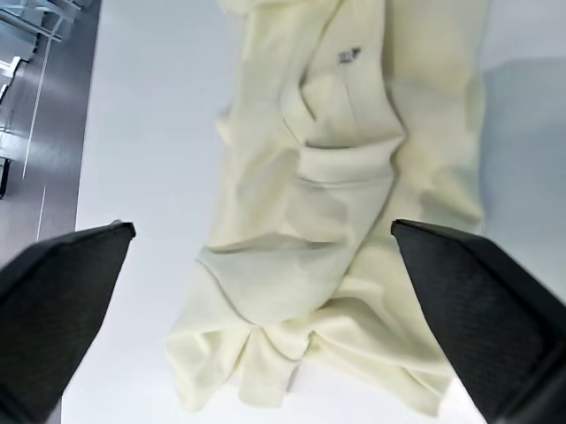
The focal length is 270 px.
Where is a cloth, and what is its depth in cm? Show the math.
Location: (281, 262)
Edges: (220, 202), (480, 207)
Apparent span = sqrt((480 - 220)^2 + (207 - 202)^2) = 260 px
Real span ≈ 17.6 cm
Distance from the camera = focal length * real span / apparent span = 270 * 17.6 / 260 = 18.3 cm
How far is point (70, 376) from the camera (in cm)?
6.6
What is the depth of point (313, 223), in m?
0.147
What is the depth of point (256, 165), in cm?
20.7
